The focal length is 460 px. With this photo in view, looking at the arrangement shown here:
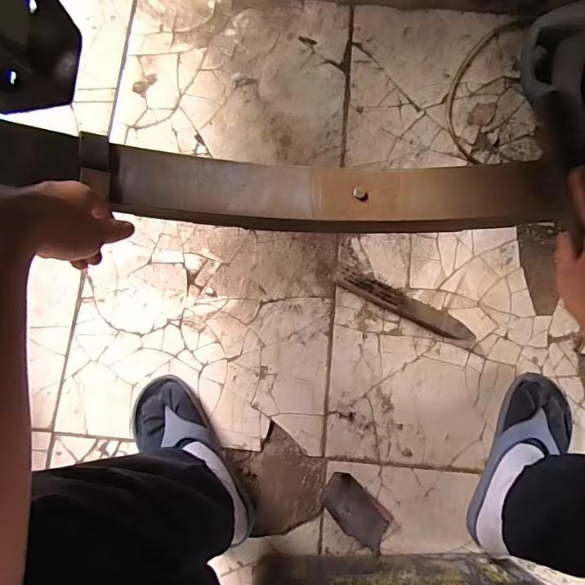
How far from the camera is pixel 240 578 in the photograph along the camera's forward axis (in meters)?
0.614

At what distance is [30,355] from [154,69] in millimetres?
492

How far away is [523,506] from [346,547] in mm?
239

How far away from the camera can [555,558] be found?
466mm

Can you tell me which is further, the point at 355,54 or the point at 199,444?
the point at 355,54

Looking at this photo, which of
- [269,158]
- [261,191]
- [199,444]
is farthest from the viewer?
[269,158]

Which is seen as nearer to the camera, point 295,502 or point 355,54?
point 295,502

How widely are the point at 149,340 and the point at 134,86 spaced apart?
1.367ft

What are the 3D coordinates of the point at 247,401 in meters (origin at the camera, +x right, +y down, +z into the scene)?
(-0.067, 0.162, 0.676)

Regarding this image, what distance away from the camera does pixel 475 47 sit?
77.2cm

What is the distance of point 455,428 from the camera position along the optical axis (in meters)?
0.667

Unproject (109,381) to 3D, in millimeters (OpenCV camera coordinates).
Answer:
(-271, 131, 673)

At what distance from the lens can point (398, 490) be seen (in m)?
0.641

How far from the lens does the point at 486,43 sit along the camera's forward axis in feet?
2.547

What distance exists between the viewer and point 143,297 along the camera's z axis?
2.298ft

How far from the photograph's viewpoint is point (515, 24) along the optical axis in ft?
2.585

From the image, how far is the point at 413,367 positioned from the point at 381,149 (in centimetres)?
35.7

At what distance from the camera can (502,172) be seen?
0.476 metres

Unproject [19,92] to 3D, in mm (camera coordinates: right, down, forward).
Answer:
(-155, -114, 259)

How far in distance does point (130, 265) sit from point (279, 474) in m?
0.384

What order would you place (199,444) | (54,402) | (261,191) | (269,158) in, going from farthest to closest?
(269,158) > (54,402) > (199,444) > (261,191)

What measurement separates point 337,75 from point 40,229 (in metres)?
0.636
